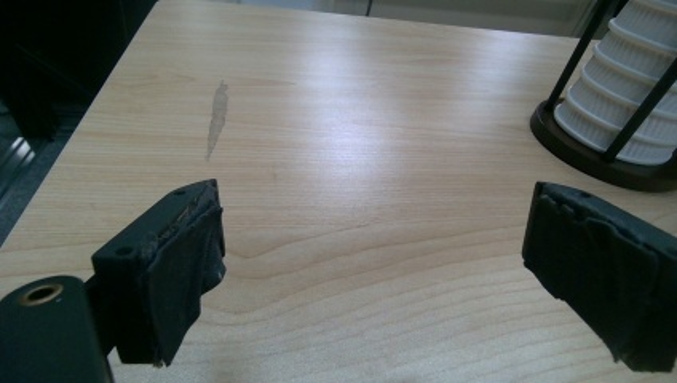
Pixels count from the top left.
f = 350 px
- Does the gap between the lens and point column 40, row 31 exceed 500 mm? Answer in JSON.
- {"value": true}
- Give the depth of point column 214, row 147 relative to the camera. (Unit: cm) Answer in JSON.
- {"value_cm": 20}
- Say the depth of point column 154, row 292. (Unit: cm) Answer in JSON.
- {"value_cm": 6}
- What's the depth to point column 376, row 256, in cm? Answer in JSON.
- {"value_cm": 16}
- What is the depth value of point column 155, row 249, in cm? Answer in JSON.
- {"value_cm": 6}
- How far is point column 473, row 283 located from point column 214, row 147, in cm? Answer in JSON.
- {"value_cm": 15}
